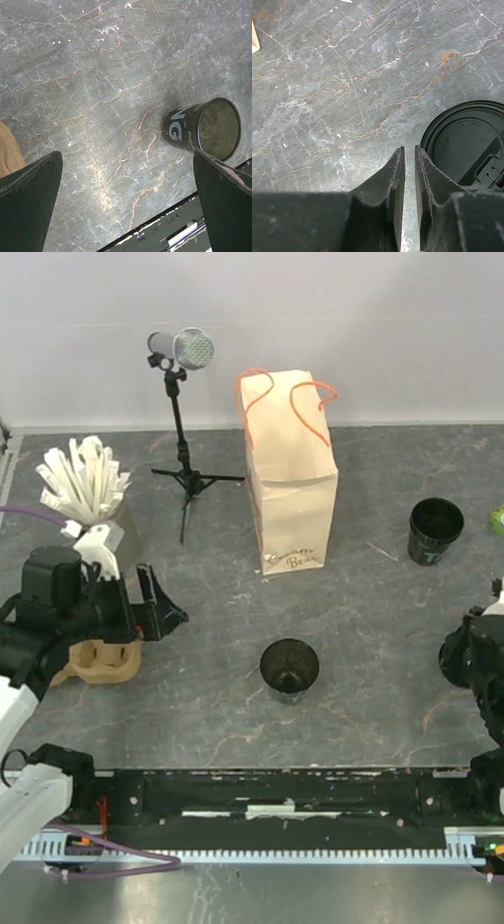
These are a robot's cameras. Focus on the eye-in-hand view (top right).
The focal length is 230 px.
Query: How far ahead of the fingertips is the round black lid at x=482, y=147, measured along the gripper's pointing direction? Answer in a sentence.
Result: Projected onto the approach axis, the distance from the fingertips to the round black lid at x=482, y=147 comes to 0.029 metres.
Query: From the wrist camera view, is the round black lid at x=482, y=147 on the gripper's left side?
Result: no
